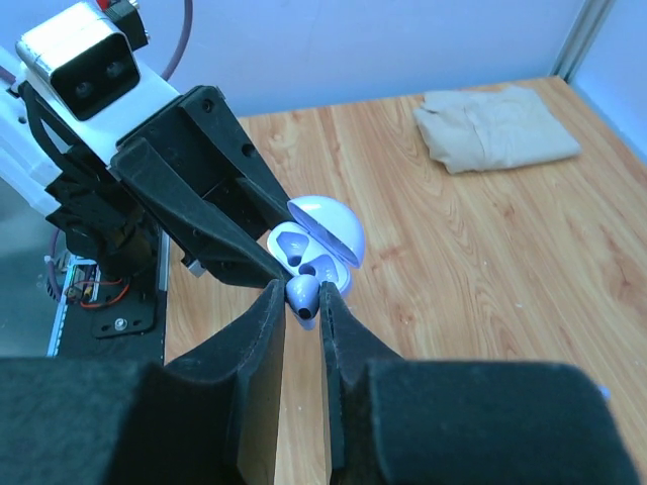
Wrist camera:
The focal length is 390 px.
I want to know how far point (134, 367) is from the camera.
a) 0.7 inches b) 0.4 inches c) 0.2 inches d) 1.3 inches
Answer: d) 1.3 inches
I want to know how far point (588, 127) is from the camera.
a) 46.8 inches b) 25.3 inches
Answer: b) 25.3 inches
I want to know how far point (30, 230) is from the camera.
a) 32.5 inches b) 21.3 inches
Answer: b) 21.3 inches
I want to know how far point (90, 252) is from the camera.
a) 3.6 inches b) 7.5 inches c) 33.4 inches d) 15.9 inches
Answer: d) 15.9 inches
